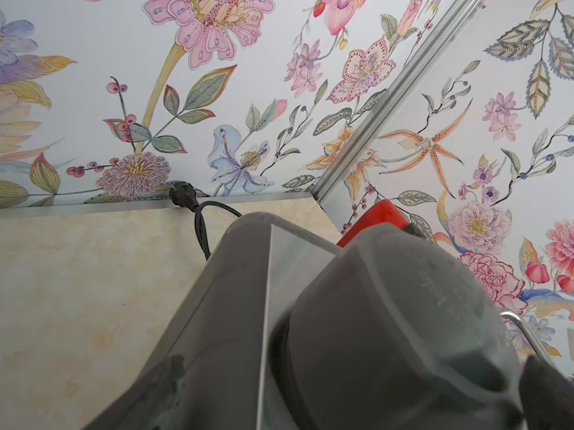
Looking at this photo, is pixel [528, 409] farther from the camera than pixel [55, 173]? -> No.
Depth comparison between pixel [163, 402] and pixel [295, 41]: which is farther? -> pixel [295, 41]
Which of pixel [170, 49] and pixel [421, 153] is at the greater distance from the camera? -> pixel [421, 153]
